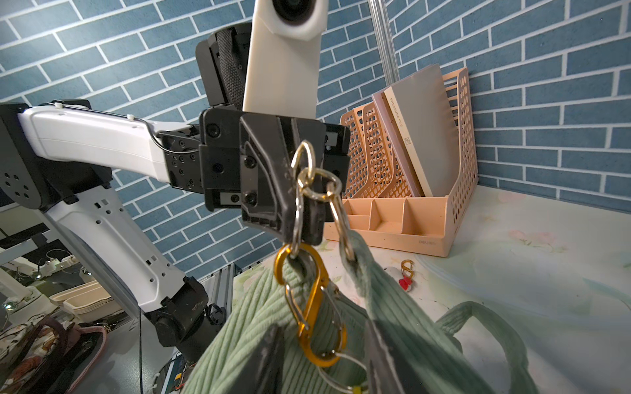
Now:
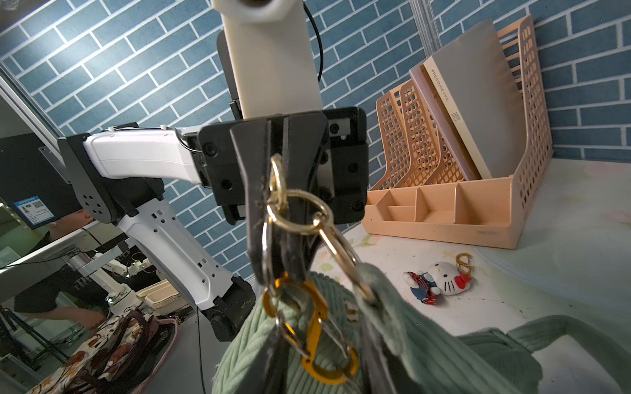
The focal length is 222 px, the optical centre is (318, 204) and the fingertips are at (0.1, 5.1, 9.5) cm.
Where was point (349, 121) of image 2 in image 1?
[337, 135]
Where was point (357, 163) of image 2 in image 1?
[339, 170]
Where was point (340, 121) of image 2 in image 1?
[330, 134]
